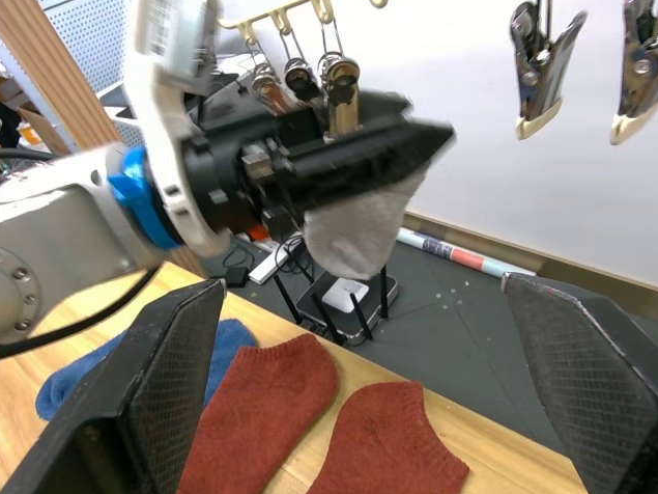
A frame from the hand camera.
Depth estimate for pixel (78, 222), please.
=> 6.7 inches
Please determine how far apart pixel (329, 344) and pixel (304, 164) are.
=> 8.3 inches
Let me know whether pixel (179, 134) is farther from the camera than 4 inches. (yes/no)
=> yes
